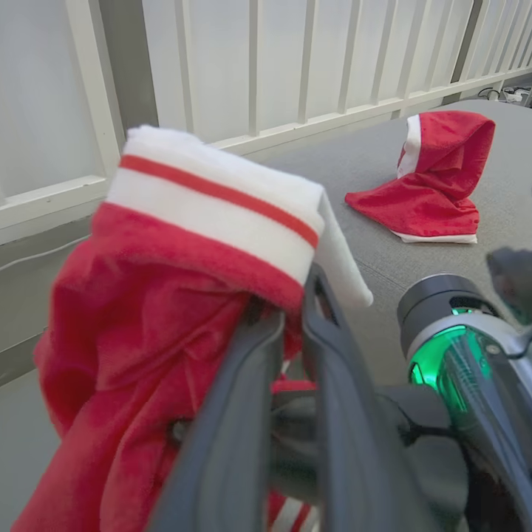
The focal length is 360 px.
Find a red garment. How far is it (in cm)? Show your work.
Position in the image: (419, 204)
Edges: (406, 241), (428, 112)
Size in pixels = √((428 − 406)² + (241 − 112)²) = 131 px
Physical size ≈ 16.5 cm
Distance from the camera = focal length × physical size ÷ size in pixels = 360 × 16.5 ÷ 131 = 45.3 cm
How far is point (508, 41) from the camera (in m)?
2.096
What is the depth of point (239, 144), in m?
0.937
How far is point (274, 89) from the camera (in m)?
1.089
